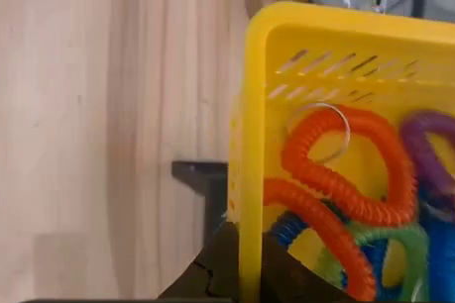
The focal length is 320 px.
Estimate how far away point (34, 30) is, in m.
0.272
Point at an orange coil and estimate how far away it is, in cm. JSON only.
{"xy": [283, 193], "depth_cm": 12.3}
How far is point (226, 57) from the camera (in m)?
0.328
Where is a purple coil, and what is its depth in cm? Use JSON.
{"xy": [425, 122], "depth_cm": 13.9}
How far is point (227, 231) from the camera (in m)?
0.096
